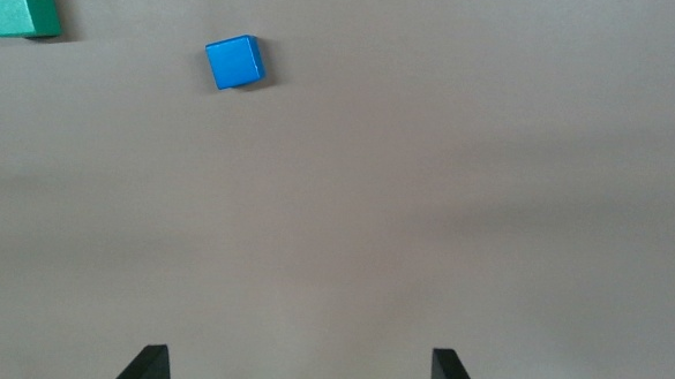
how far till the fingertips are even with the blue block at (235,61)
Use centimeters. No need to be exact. 35 cm
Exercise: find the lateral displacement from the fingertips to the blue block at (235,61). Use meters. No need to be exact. left by 0.10 m
